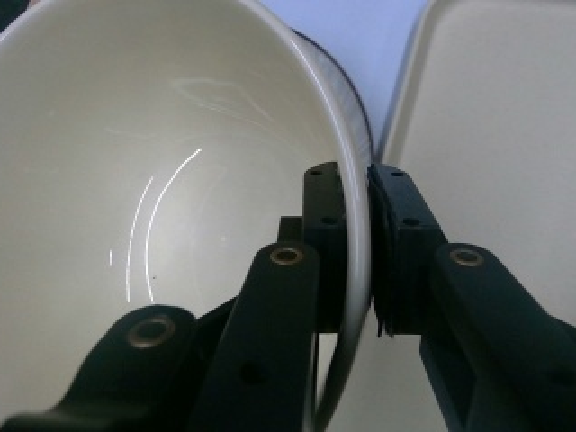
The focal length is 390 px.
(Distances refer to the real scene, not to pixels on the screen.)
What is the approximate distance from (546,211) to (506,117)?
5.3 centimetres

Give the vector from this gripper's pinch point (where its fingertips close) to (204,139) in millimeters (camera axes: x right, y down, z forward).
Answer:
(-45, -23, 38)

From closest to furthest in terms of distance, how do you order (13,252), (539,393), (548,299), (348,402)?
1. (539,393)
2. (13,252)
3. (548,299)
4. (348,402)

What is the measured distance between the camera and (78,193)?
14.9 cm

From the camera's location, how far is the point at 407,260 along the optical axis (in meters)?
0.07

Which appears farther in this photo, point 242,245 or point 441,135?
point 441,135

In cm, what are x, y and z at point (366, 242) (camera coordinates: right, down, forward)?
(1.5, 0.5, 7.4)

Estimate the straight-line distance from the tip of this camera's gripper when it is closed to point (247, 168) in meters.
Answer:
0.05

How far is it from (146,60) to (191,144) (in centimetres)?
3.1

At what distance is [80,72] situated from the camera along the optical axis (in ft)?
0.43

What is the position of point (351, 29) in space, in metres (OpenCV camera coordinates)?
(0.039, -0.113, 0.233)

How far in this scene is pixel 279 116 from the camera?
126 mm

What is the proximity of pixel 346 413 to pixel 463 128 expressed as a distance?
0.16m

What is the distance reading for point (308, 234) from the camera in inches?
2.89

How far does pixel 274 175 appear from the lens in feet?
0.45

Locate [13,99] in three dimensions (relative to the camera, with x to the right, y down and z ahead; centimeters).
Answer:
(-8.4, -3.6, 12.8)

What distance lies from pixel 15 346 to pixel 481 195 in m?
0.20

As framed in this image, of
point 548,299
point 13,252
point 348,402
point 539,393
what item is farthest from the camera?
point 348,402

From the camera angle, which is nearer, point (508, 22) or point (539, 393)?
point (539, 393)

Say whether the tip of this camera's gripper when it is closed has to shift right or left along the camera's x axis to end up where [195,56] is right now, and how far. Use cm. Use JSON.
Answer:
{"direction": "left", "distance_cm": 4.4}

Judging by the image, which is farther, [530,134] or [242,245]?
[530,134]

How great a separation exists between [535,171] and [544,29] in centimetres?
7.9

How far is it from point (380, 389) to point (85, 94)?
0.593ft

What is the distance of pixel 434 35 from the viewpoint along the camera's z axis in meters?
0.21

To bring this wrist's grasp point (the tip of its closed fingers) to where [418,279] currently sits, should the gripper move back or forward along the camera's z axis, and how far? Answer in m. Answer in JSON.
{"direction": "back", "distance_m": 0.036}

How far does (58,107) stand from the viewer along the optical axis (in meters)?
0.14

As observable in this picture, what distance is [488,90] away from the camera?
0.655 feet
